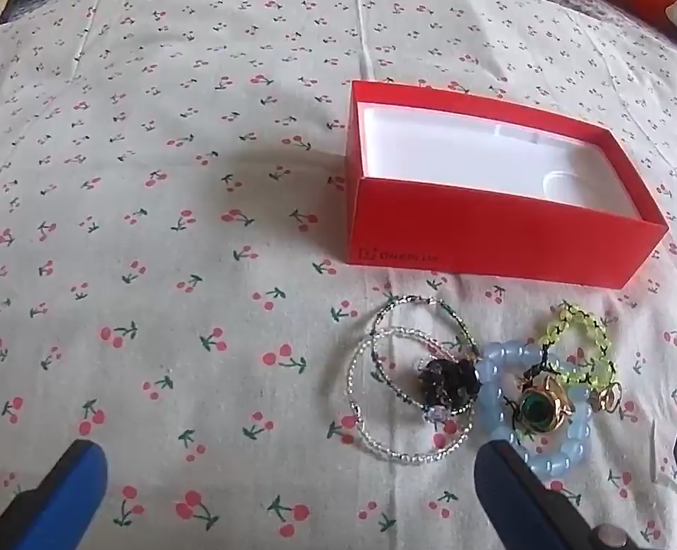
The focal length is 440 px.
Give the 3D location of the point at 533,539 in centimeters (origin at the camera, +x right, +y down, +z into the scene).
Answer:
(4.2, 5.2, 7.2)

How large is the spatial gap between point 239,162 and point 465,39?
283 millimetres

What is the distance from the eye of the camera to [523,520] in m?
0.08

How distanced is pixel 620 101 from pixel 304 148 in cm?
37.9

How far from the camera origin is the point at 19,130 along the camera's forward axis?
0.30 m

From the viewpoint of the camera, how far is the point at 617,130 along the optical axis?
34.5 centimetres

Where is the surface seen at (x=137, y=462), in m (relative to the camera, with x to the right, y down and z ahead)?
(-0.081, 0.075, 0.152)

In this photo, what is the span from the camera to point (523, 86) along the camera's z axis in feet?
1.17

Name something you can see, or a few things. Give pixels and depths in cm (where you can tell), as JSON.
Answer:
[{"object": "yellow-green bead bracelet", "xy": [587, 338]}, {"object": "light blue bead bracelet", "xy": [564, 443]}, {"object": "black brooch", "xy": [448, 383], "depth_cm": 17.9}, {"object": "open red box", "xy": [489, 229], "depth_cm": 20.2}]

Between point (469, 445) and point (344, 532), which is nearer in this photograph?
point (344, 532)

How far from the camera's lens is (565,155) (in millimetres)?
247

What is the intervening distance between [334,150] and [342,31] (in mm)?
192

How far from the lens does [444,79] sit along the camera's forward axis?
0.33m

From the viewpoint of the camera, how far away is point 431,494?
0.15 metres

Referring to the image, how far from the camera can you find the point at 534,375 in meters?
0.19

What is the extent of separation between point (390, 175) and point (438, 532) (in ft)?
0.54

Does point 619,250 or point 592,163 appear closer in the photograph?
point 619,250
